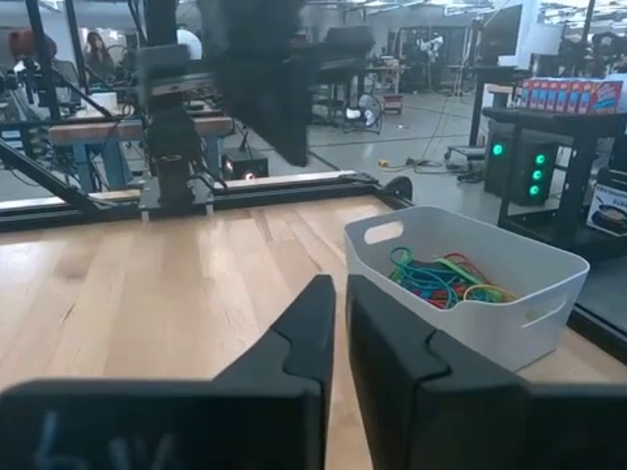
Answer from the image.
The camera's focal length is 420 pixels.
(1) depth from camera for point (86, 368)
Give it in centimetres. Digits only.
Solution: 35.7
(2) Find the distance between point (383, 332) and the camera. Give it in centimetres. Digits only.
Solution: 7.7
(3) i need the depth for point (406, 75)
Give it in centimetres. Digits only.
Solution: 429.5
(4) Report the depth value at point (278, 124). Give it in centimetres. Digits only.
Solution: 30.4
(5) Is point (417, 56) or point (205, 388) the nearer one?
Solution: point (205, 388)
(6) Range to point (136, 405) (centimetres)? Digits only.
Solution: 3.3
